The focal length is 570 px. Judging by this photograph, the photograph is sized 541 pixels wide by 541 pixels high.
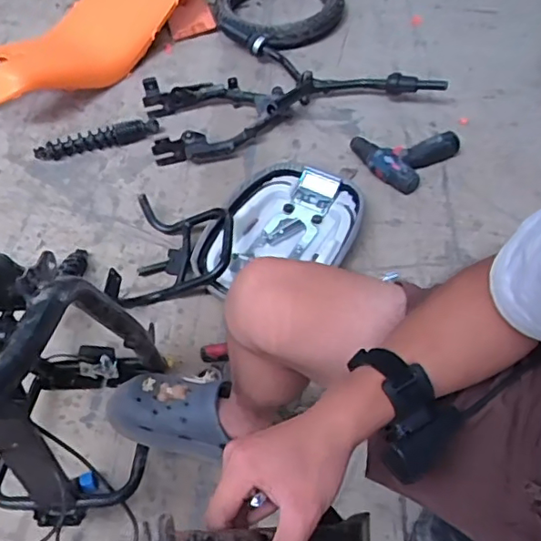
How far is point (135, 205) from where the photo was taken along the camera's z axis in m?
1.244

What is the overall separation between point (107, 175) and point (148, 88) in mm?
249

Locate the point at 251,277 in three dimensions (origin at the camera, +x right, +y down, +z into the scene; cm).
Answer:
(-1.7, 0.6, 51.0)

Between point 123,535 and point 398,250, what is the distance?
0.706m

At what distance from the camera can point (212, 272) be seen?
1071 millimetres

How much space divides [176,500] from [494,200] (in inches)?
33.77

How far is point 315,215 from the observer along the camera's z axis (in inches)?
46.77

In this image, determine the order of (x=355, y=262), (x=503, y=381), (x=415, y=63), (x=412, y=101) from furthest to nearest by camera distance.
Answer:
(x=415, y=63) > (x=412, y=101) > (x=355, y=262) > (x=503, y=381)

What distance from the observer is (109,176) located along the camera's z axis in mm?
1332

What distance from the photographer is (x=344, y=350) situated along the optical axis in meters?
0.496

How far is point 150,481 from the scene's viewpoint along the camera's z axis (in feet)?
2.909

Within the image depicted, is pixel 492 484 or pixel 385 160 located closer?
pixel 492 484

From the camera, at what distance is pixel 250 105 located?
56.71 inches

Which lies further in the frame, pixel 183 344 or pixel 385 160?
pixel 385 160

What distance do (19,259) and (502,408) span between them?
102.3 centimetres

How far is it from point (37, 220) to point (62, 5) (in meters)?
0.998

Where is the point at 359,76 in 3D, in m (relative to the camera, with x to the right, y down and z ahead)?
(0.233, -0.511, 1.498)

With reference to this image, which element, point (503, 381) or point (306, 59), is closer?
point (503, 381)

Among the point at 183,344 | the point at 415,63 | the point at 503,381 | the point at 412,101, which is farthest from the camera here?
the point at 415,63

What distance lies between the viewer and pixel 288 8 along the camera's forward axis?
5.734ft

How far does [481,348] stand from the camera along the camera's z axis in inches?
17.95

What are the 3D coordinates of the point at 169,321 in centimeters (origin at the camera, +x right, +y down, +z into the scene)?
(-18.8, 9.4, 106.5)

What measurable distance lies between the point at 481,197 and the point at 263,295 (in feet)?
2.814
